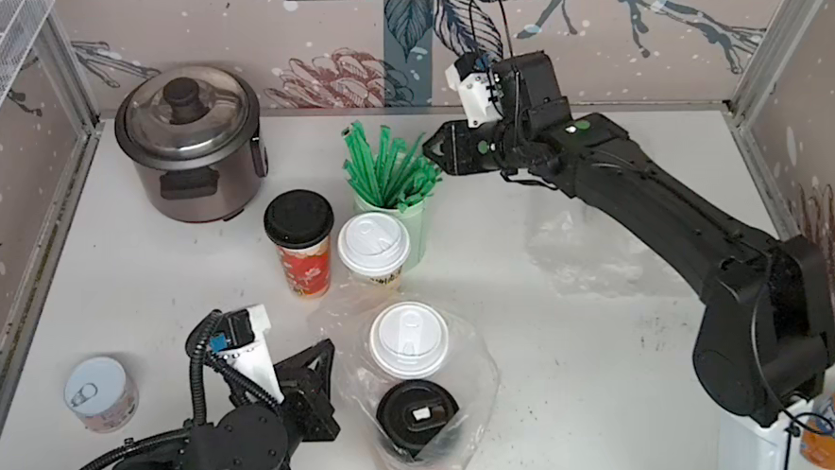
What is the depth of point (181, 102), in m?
0.960
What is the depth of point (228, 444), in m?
0.518
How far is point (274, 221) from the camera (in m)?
0.868
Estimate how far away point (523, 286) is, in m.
0.992
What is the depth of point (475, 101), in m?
0.842
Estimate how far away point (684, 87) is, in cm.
125.0
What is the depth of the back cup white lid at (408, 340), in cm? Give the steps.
True size ~ 8.3 cm
Edges: (408, 302), (408, 377)
Size in pixels = 377 - 302 = 75 px
Focal length ~ 690 px
Distance from the camera = focal length * true size / size in pixels = 690 * 8.3 / 75 = 76.4 cm
